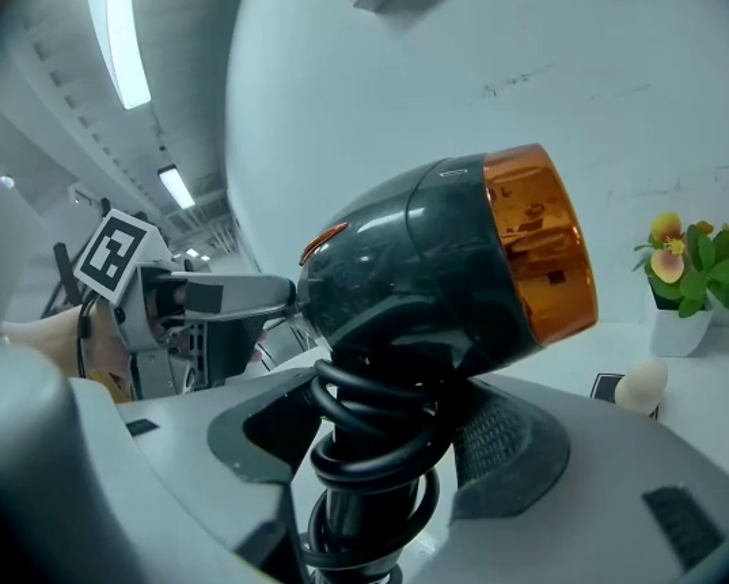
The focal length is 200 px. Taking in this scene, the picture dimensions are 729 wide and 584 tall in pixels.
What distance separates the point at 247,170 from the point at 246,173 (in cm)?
6.6

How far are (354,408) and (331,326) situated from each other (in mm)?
42

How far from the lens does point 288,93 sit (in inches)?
15.93

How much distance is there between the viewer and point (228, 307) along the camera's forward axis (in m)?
0.135

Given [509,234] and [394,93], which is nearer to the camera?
[509,234]

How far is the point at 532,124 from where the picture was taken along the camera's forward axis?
0.424 ft

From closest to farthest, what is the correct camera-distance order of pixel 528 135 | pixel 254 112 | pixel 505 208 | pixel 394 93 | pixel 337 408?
pixel 505 208, pixel 337 408, pixel 528 135, pixel 394 93, pixel 254 112

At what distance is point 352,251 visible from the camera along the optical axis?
0.085 metres

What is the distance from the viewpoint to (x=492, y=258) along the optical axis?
0.192ft

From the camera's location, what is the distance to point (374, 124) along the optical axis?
28.2 centimetres

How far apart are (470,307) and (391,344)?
3.7cm

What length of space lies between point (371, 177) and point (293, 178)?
1.342 feet

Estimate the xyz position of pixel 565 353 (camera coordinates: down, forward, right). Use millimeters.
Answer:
(88, 193, 257)

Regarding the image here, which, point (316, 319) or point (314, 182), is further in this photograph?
point (314, 182)

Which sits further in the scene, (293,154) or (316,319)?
(293,154)

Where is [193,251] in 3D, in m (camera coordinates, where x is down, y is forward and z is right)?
(-0.822, 3.998, -3.943)

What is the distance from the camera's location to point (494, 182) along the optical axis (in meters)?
0.056

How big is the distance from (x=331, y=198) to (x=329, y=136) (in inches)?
6.22

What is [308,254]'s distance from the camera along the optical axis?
0.102 meters

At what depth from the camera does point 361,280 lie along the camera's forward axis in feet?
0.274

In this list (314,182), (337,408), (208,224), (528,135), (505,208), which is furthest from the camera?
(208,224)

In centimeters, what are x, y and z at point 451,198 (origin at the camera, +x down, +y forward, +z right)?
(-3.2, 6.2, 2.9)

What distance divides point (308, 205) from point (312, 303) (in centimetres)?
62.7
